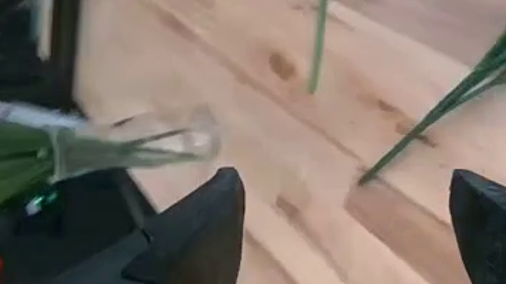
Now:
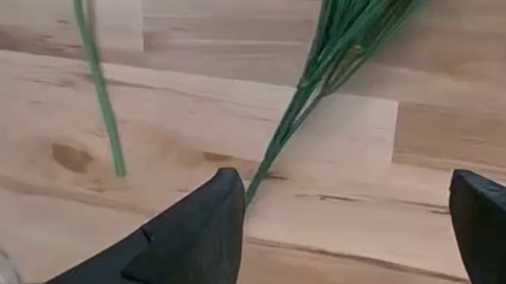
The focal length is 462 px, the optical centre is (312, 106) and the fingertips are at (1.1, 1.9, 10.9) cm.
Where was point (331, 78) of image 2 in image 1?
out of view
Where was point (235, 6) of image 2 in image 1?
out of view
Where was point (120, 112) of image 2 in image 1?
[327, 43]
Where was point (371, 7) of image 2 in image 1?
out of view
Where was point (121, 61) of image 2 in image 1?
[342, 2]
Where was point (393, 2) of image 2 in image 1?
out of view
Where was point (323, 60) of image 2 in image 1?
[504, 52]
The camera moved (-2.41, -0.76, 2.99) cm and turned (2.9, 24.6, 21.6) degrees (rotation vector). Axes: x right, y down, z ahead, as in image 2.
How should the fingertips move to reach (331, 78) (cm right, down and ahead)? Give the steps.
Match in image 1: out of view, so can't triangulate
Depth by eye ≈ 22.7 cm
Right of the camera = (x - centre x) × depth / focal length = (331 - 312) × 22.7 / 462 = 0.9 cm
Down from the camera = (y - centre y) × depth / focal length = (78 - 106) × 22.7 / 462 = -1.4 cm
From the fingertips = (right, down, depth) - fingertips = (0.9, -1.4, 22.7) - (1.1, 1.9, 10.9) = (-0.2, -3.3, 11.8) cm
Between the fingers? no
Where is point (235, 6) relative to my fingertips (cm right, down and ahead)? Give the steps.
Match in image 1: out of view, so can't triangulate
Depth by eye ≈ 23.3 cm
Right of the camera = (x - centre x) × depth / focal length = (235 - 312) × 23.3 / 462 = -3.9 cm
Down from the camera = (y - centre y) × depth / focal length = (6 - 106) × 23.3 / 462 = -5.0 cm
From the fingertips = (right, down, depth) - fingertips = (-3.9, -5.0, 23.3) - (1.1, 1.9, 10.9) = (-5.0, -6.9, 12.4) cm
Between the fingers? no
